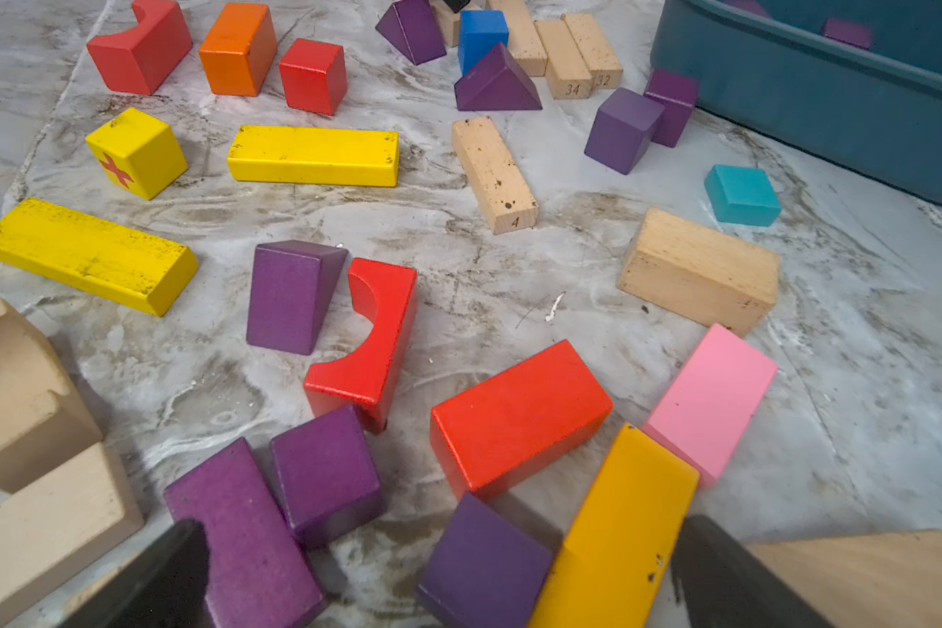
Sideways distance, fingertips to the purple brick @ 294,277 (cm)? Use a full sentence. The left/right displacement of the purple brick @ 294,277 relative to the tool tip is 6.4 centimetres to the left.
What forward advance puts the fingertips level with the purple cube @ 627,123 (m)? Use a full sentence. The approach-axis offset between the TCP and the purple cube @ 627,123 is 0.210 metres.
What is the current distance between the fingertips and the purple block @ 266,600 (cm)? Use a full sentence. The purple block @ 266,600 is located 8.1 centimetres from the end effector's fingertips.
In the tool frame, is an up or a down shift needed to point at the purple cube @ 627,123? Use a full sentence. For pointing at the purple cube @ 627,123, the required vertical shift in the gripper's frame is up.
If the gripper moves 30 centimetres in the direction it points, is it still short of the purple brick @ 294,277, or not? no
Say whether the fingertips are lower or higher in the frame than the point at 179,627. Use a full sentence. The fingertips are higher in the frame.
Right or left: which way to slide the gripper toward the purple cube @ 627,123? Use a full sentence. To line up with the purple cube @ 627,123, the gripper must shift right.
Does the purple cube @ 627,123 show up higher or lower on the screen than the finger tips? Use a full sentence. In the image, the purple cube @ 627,123 appears higher than the finger tips.
